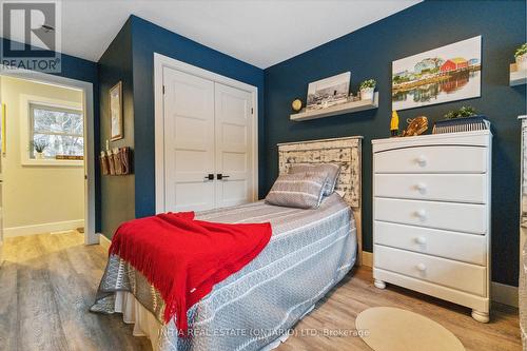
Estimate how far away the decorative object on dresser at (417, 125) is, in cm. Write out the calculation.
Endpoints: (404, 128), (428, 128)
Actual size ≈ 19.6 cm
Apparent size = 428 − 404 = 24 px
Focal length ≈ 240 px
Depth = focal length × actual size / apparent size = 240 × 19.6 / 24 = 196.0 cm
